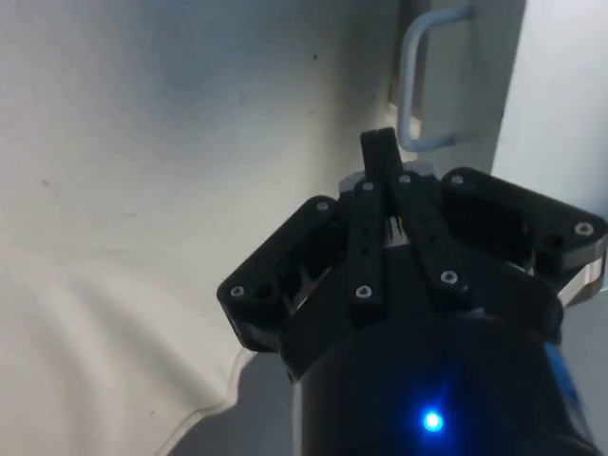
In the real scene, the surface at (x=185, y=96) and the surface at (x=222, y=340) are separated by 29.2 centimeters, point to point.
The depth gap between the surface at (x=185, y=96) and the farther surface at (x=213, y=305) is 15.2 centimeters.
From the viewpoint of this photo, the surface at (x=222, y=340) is 63.6 centimeters away.
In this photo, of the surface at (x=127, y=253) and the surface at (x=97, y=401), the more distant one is the surface at (x=97, y=401).
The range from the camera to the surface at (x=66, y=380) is 53.2 centimeters.
